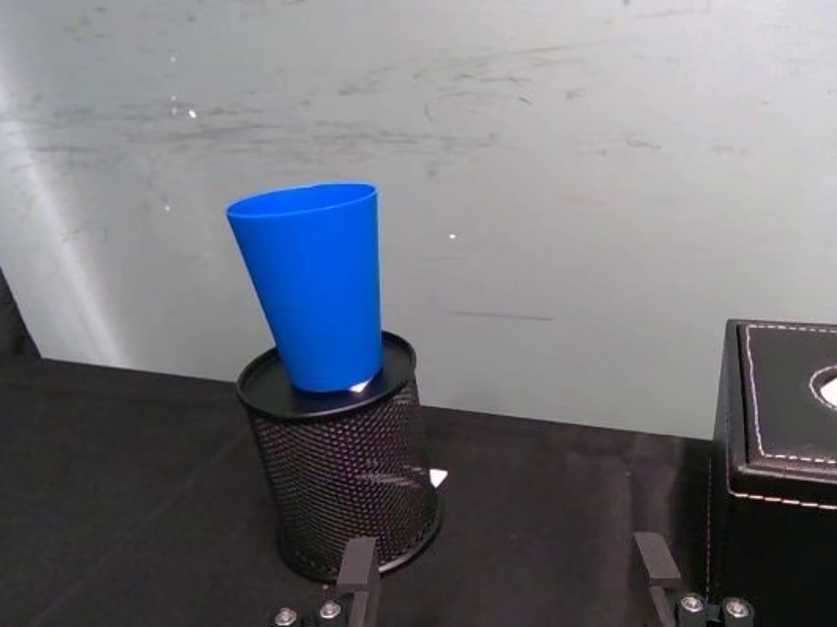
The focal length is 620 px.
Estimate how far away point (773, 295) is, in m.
0.580
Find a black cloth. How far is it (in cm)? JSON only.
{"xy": [122, 578], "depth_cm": 31.6}
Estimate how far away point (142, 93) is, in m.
0.749
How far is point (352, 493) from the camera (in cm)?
27.8
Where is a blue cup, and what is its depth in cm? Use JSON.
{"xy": [308, 240], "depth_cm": 23.8}
